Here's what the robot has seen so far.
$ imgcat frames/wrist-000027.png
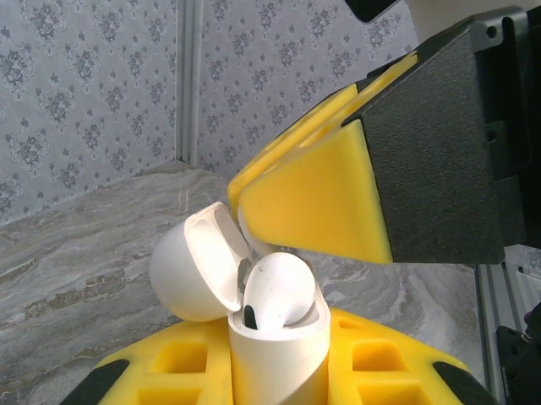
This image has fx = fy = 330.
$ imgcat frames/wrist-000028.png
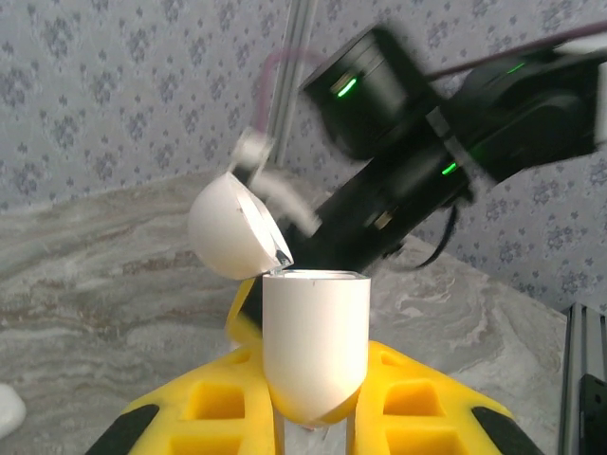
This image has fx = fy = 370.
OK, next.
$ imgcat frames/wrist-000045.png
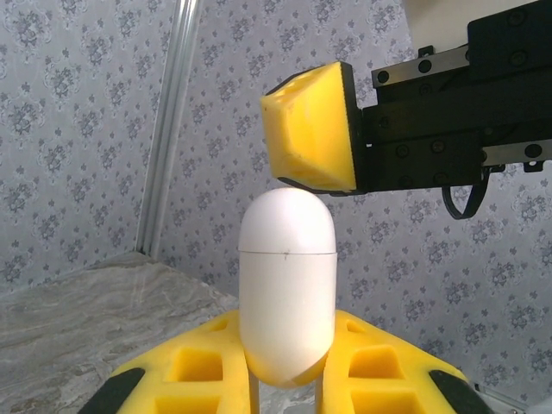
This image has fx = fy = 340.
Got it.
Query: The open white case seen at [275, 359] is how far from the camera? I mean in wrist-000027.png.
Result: 5.9 cm
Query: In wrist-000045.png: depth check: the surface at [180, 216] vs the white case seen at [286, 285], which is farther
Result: the surface at [180, 216]
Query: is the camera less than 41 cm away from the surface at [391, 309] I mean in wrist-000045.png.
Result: no
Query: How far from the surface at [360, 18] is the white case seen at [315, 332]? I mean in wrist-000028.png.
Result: 77.4 cm
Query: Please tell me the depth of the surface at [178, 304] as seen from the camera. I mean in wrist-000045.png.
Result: 65.4 cm
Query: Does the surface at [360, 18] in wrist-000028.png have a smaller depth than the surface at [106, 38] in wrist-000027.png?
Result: no
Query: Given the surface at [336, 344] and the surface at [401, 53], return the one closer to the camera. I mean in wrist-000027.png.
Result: the surface at [336, 344]
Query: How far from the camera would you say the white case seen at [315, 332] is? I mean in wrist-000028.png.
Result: 6.4 cm
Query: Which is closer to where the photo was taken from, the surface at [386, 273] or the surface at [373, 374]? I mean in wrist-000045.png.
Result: the surface at [373, 374]
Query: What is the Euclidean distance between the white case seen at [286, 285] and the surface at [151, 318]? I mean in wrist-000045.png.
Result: 60.0 cm
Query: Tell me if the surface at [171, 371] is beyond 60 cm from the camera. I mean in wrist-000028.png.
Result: no
